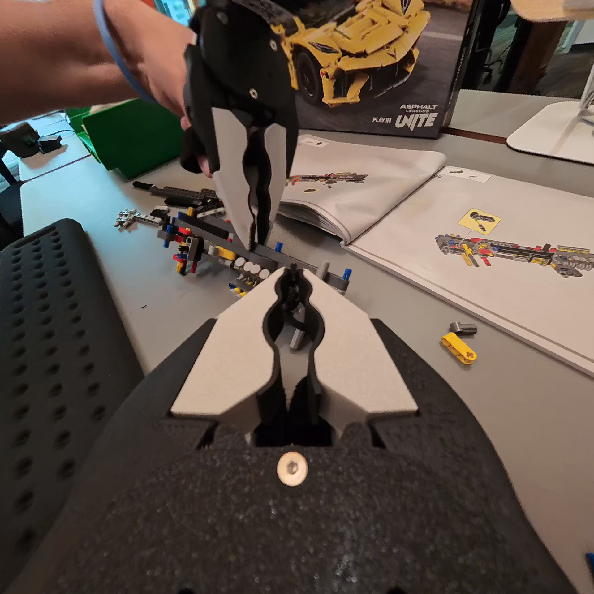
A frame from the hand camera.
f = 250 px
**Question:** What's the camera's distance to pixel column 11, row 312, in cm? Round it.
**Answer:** Looks like 25 centimetres.

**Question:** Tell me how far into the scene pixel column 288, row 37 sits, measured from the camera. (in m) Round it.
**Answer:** Estimated at 0.38 metres.

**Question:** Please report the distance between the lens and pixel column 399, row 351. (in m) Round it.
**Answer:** It's roughly 0.08 metres from the lens.

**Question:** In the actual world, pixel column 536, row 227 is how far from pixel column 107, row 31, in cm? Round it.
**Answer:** Just about 40 centimetres.

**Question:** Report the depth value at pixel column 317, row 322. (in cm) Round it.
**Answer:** Somewhere near 10 centimetres.

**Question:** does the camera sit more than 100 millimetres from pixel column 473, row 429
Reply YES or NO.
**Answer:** NO

